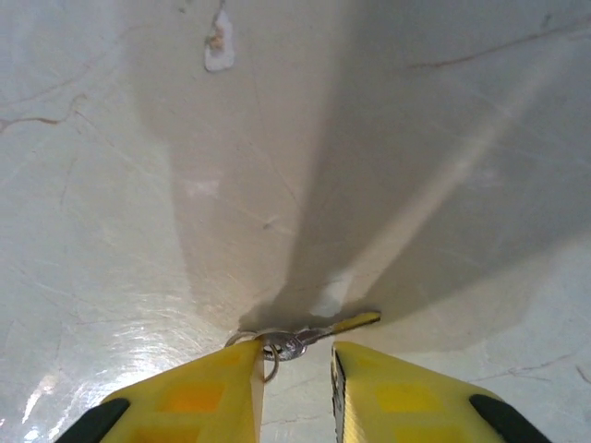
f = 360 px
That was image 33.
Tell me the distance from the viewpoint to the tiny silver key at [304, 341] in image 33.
9.6 cm.
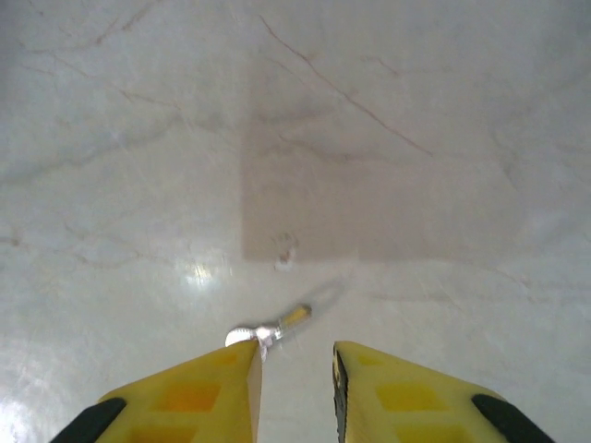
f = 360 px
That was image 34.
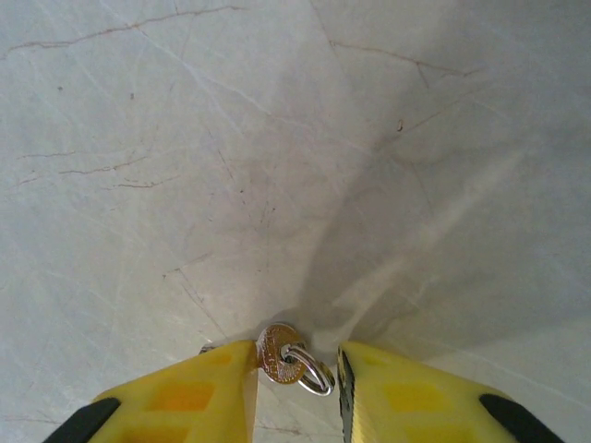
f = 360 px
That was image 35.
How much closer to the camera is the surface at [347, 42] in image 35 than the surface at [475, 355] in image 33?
2.0 cm.
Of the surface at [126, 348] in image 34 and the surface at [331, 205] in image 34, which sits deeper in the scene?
The surface at [126, 348] in image 34.
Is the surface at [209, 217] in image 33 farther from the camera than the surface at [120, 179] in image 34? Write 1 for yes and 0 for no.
0
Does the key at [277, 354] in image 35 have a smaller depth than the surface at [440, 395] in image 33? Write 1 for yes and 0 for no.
0
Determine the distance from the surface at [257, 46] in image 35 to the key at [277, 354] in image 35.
7.3 cm.
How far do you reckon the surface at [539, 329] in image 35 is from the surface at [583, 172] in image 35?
3.4 cm.
